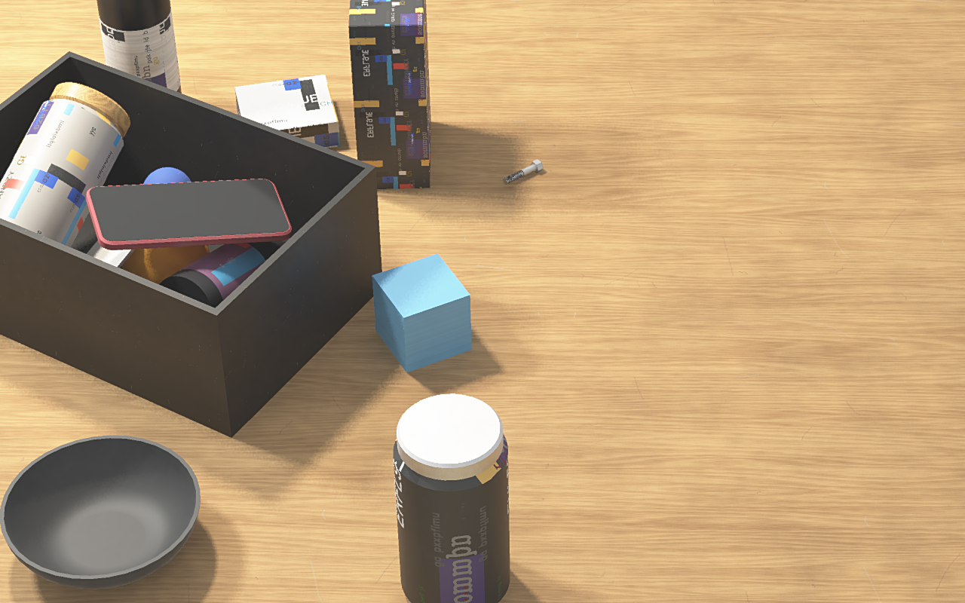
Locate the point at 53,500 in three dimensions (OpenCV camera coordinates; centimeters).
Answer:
(-30.5, 14.1, 168.7)

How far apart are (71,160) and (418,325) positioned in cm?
29.5

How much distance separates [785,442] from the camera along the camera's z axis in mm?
1736

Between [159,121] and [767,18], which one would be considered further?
[767,18]

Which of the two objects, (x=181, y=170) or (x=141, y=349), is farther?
(x=181, y=170)

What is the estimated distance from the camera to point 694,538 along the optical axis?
1664 millimetres

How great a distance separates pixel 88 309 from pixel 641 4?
66.5 centimetres

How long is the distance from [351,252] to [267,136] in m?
0.116

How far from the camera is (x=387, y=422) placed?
1759 millimetres

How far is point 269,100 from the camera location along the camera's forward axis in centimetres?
202.3

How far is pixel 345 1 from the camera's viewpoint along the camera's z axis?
2.185m

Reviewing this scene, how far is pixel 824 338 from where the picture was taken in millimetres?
1821

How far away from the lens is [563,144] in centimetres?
201.4

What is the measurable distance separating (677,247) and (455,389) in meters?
0.241

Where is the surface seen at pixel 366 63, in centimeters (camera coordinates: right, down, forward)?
(-9.3, -18.9, 188.8)

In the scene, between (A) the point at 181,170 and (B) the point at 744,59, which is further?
(B) the point at 744,59

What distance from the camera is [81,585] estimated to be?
1602 millimetres
